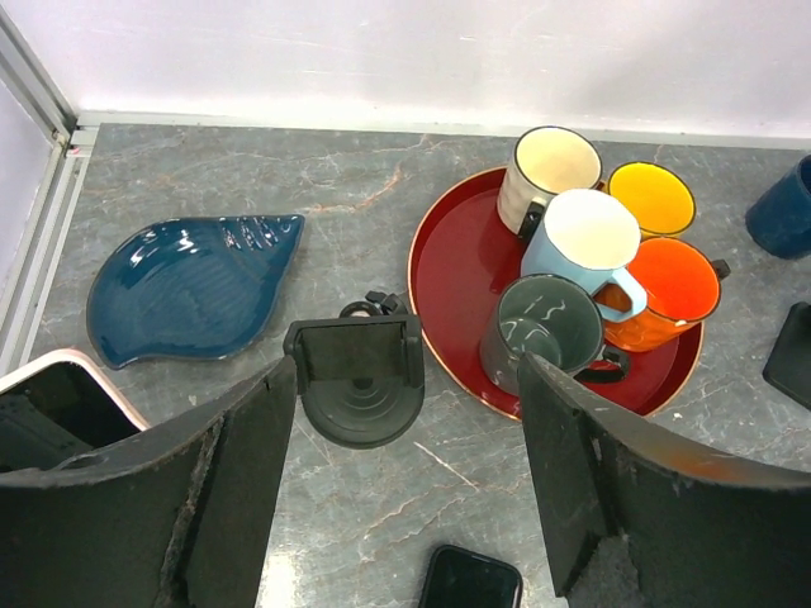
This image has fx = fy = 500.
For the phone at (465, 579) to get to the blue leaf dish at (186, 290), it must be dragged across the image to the left.
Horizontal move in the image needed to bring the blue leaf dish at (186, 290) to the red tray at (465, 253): right.
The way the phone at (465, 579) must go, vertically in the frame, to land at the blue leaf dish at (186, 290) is up.
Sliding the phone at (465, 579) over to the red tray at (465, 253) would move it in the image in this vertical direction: up.
